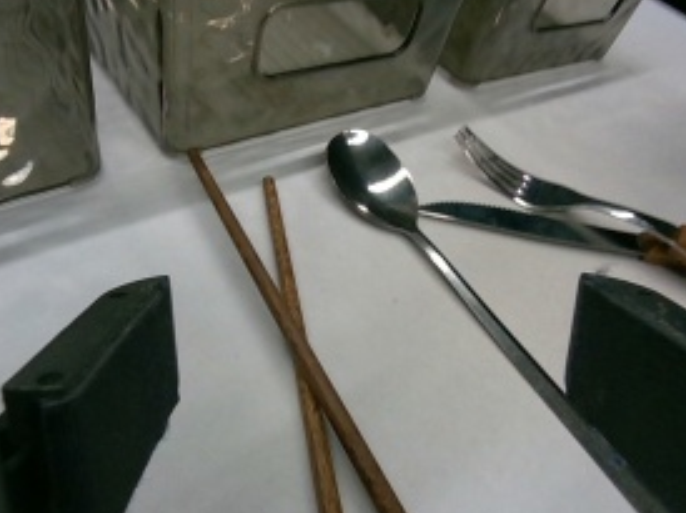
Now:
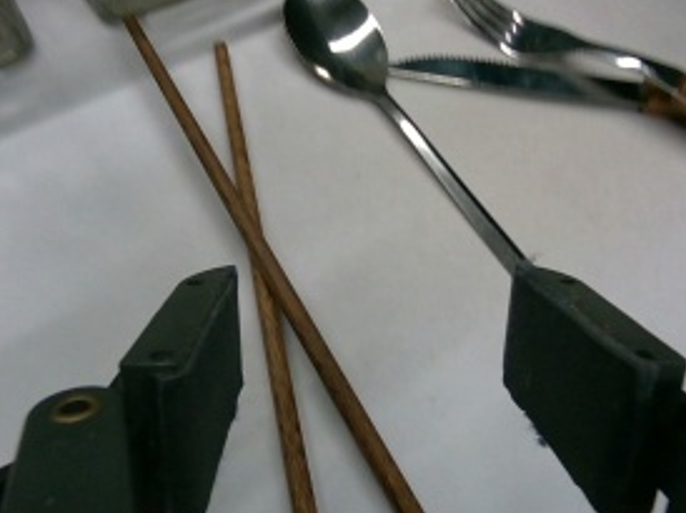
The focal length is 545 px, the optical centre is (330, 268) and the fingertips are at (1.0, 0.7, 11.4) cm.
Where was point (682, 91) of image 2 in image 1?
[678, 242]
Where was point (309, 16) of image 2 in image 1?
[350, 160]
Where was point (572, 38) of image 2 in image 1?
[575, 194]
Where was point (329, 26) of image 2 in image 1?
[367, 170]
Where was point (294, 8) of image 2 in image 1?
[336, 153]
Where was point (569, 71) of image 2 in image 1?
[575, 221]
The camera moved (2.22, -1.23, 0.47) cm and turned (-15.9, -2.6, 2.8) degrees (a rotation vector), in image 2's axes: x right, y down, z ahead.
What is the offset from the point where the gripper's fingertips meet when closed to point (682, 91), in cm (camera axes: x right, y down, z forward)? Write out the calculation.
Match in image 1: (678, 242)
Lens distortion: small
With the camera's turn undone = (678, 242) rotated by (15.9, 2.6, -2.8) degrees = (731, 61)
Shift in x = 731 − 682 = 49 px
Pixels from centre = 731 − 330 = 401 px
Depth = (focal length × move right − pixels from centre × move ahead) / shift = (545 × 2.22 − 401 × 0.47) / 49 = (1209.9 − 188.47) / 49 = 1021.43 / 49 = 20.8 cm
Right of the camera ≈ 13.6 cm
Down from the camera ≈ -6.8 cm
Offset = (right, down, depth) − fingertips = (13.6, -6.8, 20.8) − (1.0, 0.7, 11.4) = (12.6, -7.5, 9.4) cm
Is that point where the fingertips would close? no
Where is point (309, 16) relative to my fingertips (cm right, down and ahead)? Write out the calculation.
Match in image 1: (350, 160)
Lens distortion: small
With the camera's turn undone = (350, 160) rotated by (15.9, 2.6, -2.8) degrees = (368, -13)
Shift in x = 368 − 309 = 59 px
Pixels from centre = 368 − 330 = 38 px
Depth = (focal length × move right − pixels from centre × move ahead) / shift = (545 × 2.22 − 38 × 0.47) / 59 = (1209.9 − 17.86) / 59 = 1192.04 / 59 = 20.2 cm
Right of the camera = (x − centre x) × depth / focal length = (309 − 330) × 20.2 / 545 = -0.8 cm
Down from the camera = (y − centre y) × depth / focal length = (16 − 268) × 20.2 / 545 = -9.3 cm
Offset = (right, down, depth) − fingertips = (-0.8, -9.3, 20.2) − (1.0, 0.7, 11.4) = (-1.8, -10.0, 8.8) cm
Is that point where the fingertips would close? no
